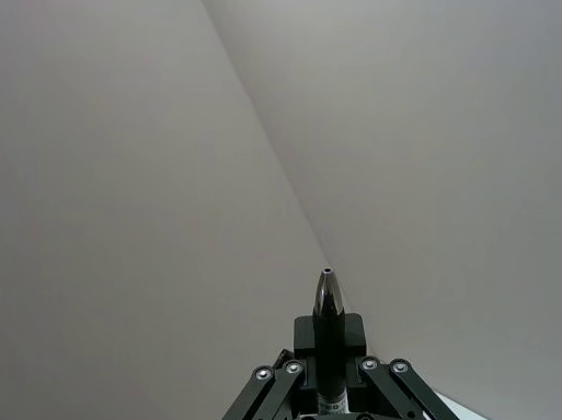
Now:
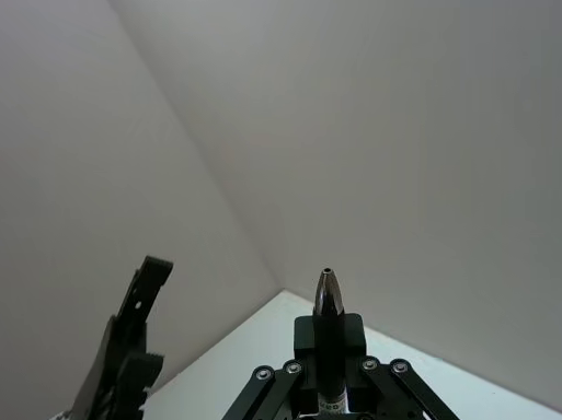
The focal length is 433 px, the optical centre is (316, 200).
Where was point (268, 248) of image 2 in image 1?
[367, 312]
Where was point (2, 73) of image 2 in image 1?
[120, 111]
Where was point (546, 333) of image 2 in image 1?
out of view
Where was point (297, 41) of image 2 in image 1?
[465, 67]
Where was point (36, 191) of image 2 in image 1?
[136, 231]
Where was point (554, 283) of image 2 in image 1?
out of view
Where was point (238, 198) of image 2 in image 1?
[339, 253]
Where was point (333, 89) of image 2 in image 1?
[511, 124]
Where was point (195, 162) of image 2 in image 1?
[295, 211]
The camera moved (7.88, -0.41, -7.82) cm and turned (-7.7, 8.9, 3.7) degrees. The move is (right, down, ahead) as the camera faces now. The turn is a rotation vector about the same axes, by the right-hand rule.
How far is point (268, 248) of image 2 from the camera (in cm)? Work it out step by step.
Same point in image 1: (367, 312)
Lens distortion: small
Corrected for the turn = (367, 312) rotated by (7.7, -8.9, -3.7) degrees = (304, 250)
Disparity in x = 304 − 268 = 36 px
Pixels from centre = 304 − 316 = -12 px
Depth = (focal length × move right − pixels from centre × move ahead) ÷ disparity = (433 × 7.88 − (-12) × (-7.82)) ÷ 36 = (3412.04 − 93.84) ÷ 36 = 3318.2 ÷ 36 = 92.2 cm
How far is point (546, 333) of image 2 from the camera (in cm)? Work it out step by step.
Same point in image 1: out of view, so can't triangulate
Depth ≈ 39.0 cm
